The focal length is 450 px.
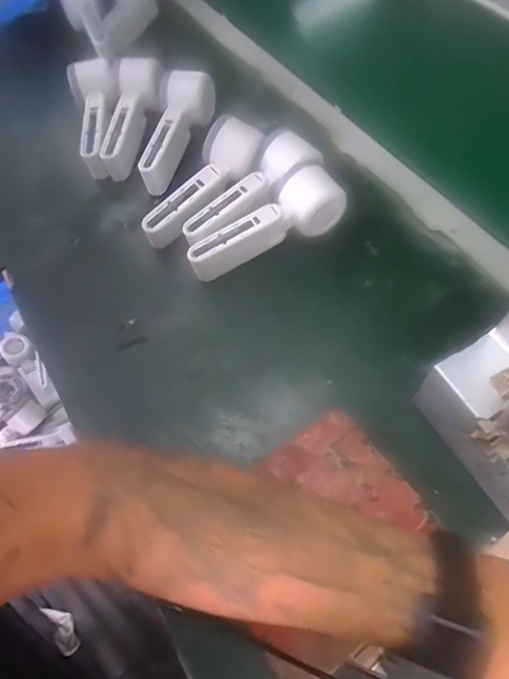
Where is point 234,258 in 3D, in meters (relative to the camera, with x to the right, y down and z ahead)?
(-0.019, -0.080, 0.438)

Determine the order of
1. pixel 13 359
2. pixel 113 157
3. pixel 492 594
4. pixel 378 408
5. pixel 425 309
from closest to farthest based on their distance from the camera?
pixel 492 594, pixel 378 408, pixel 425 309, pixel 113 157, pixel 13 359

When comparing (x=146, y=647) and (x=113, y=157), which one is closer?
(x=146, y=647)

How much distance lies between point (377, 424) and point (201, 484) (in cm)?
18.8

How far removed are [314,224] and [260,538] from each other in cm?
30.8

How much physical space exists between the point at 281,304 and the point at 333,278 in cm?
6.0

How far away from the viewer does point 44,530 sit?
8.51 inches

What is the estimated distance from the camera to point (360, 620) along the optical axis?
218 mm

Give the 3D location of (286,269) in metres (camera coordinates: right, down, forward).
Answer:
(0.031, -0.068, 0.434)

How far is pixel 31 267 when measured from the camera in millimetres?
472

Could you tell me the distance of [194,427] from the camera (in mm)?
396

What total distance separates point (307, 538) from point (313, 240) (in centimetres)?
29.4

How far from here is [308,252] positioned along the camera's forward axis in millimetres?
441

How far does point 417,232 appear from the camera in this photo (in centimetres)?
45.1

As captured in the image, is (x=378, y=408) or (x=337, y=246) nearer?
(x=378, y=408)

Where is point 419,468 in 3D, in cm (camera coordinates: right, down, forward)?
(13.3, 10.4, 36.1)

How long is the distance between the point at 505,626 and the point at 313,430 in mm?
167

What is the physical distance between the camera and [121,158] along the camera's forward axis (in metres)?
0.499

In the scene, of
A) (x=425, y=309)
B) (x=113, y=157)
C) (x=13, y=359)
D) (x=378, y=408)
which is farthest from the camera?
(x=13, y=359)

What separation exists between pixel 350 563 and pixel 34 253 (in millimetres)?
421

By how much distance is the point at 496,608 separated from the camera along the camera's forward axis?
212 mm

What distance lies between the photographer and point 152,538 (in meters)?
0.226

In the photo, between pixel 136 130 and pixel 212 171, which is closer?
pixel 212 171
